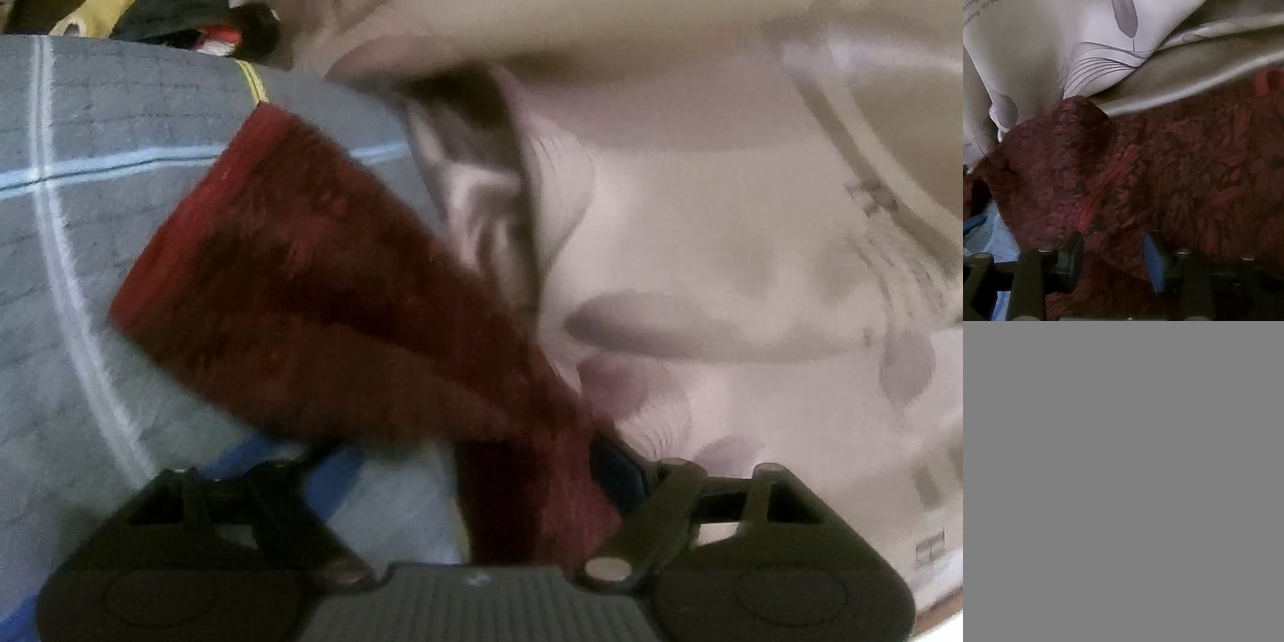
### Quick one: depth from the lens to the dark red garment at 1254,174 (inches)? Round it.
5 inches

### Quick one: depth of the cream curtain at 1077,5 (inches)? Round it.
15 inches

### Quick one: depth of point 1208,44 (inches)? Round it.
12 inches

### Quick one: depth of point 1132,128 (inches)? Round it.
11 inches

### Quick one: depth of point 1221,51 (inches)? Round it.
12 inches

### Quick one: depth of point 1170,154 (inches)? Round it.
7 inches

